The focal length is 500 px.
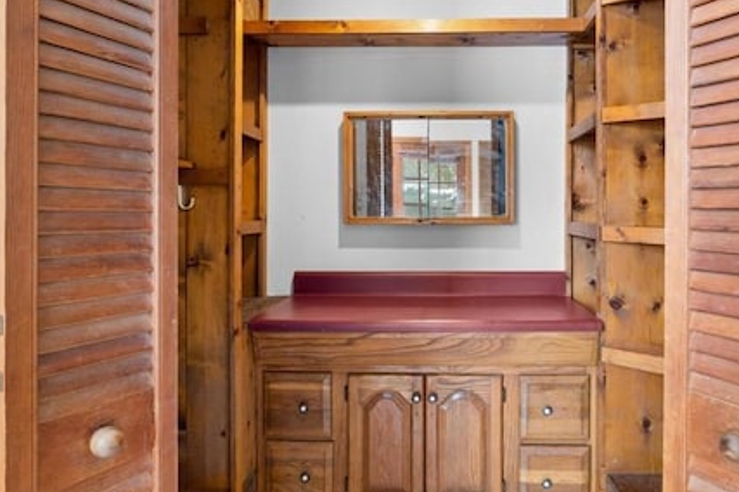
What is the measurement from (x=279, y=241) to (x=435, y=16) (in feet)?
4.20

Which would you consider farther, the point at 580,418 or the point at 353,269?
the point at 353,269

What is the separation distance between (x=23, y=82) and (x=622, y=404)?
75.3 inches

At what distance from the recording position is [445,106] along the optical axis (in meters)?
2.29

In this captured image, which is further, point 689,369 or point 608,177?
point 608,177

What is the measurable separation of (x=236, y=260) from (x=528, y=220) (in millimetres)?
1293

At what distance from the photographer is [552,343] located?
181 centimetres

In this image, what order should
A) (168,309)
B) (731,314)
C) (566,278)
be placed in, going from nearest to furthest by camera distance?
(731,314)
(168,309)
(566,278)

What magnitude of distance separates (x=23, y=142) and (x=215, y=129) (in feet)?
3.49

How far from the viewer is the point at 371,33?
201cm

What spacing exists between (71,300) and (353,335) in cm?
117

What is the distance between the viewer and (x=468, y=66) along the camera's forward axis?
226cm

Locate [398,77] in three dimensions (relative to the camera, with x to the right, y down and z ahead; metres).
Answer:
(0.15, -0.79, 2.31)

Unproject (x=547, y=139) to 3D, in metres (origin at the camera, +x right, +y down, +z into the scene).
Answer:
(0.83, -0.49, 2.23)

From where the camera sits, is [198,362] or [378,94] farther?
[378,94]

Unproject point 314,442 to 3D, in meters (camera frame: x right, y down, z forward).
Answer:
(-0.19, 0.73, 1.98)

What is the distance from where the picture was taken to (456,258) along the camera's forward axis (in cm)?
234

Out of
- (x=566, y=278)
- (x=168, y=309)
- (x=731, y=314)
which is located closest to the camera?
(x=731, y=314)

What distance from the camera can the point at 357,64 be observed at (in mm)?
2336

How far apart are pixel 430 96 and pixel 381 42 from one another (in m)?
0.33

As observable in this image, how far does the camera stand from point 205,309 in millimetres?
1809

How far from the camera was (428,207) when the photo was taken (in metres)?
2.30

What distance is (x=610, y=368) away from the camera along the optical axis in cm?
177
